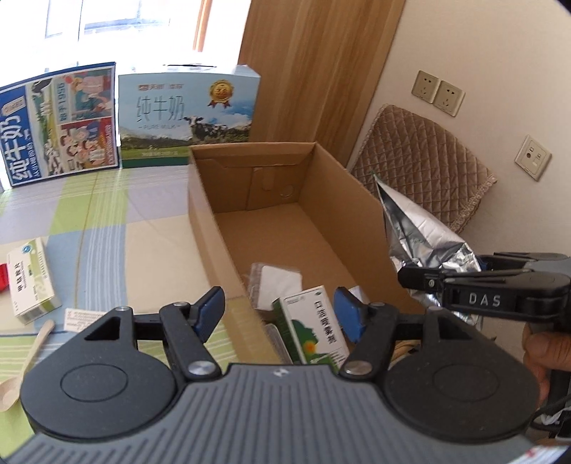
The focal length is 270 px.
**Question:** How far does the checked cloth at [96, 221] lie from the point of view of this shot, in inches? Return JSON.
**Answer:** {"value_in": 14.2}

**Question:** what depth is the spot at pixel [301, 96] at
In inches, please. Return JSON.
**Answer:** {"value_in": 27.0}

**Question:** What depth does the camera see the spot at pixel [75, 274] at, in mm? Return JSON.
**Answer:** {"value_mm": 284}

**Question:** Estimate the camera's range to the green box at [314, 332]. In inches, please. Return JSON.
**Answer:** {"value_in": 10.3}

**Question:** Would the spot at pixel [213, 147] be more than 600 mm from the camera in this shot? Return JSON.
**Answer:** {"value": false}

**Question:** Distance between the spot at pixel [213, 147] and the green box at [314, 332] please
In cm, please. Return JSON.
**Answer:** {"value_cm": 26.9}

